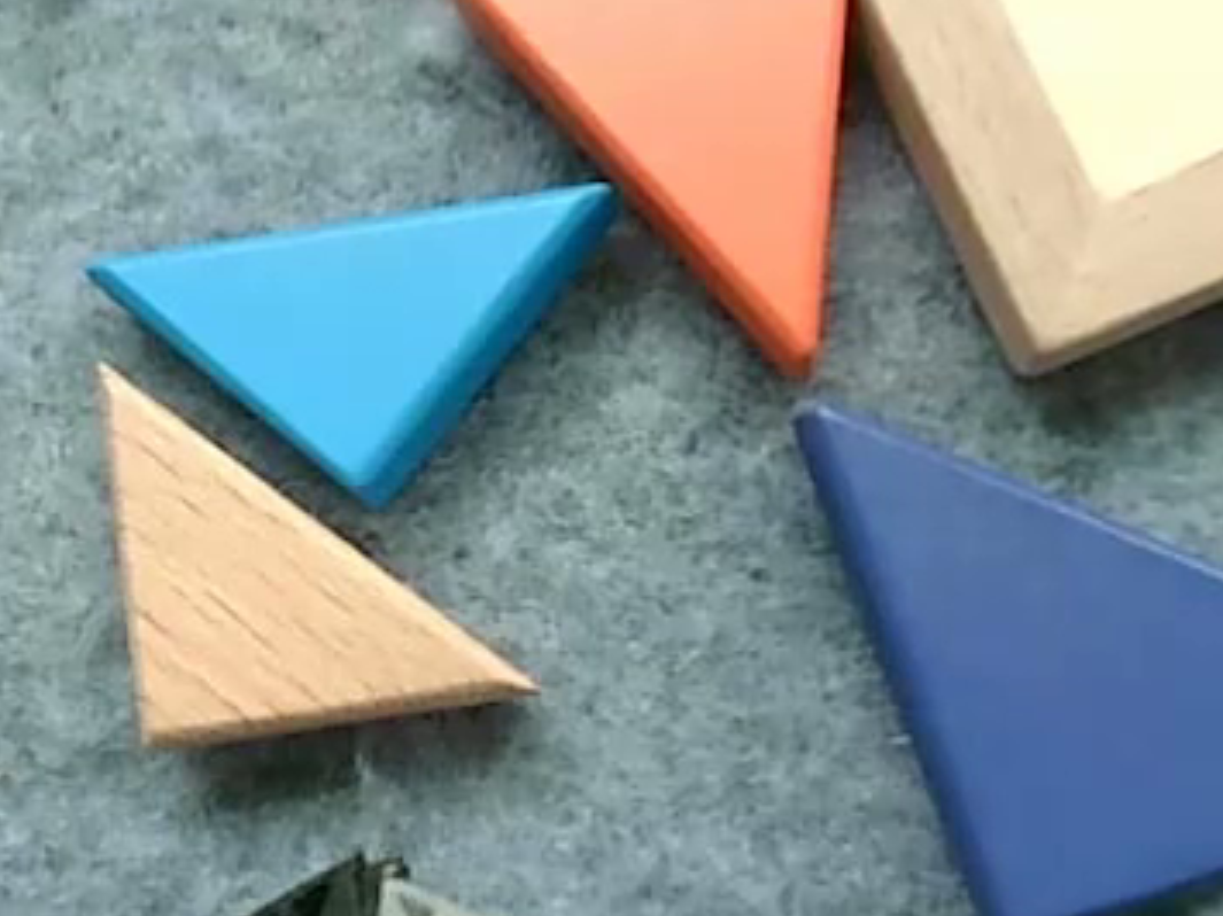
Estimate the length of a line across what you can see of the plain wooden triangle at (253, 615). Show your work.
True size ≈ 2.3 cm
Endpoints: (159, 743), (321, 524)
Size in the image = √((321 − 159)² + (743 − 524)²) = 272 px
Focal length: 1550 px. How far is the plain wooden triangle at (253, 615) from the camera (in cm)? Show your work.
Depth = focal length × true size / size in the image = 1550 × 2.3 / 272 = 13.1 cm
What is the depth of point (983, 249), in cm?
12.8
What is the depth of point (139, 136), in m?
0.149
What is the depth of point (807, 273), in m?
0.128
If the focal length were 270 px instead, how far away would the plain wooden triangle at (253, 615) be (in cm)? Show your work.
Depth = focal length × true size / size in the image = 270 × 2.3 / 272 = 2.3 cm
